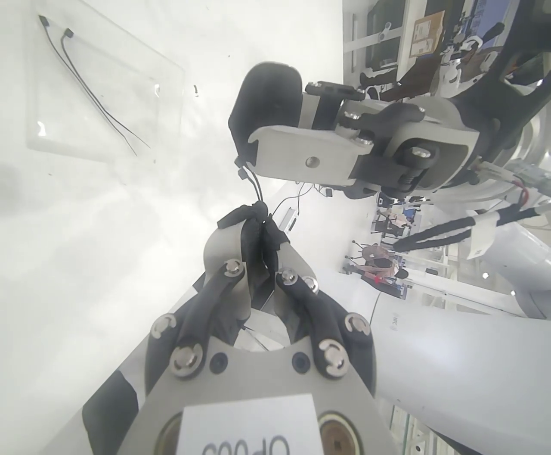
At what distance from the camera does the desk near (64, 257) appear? 17.1 cm
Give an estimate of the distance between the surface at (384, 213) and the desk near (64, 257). 607.9 cm
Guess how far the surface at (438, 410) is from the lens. 32.1 cm
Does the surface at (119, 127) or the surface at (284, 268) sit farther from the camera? The surface at (119, 127)
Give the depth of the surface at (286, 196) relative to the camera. 170.4 cm
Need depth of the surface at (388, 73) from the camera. 240.1 cm
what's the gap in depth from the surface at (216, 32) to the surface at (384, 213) 495.1 cm
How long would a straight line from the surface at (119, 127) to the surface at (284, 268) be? 20.9 cm
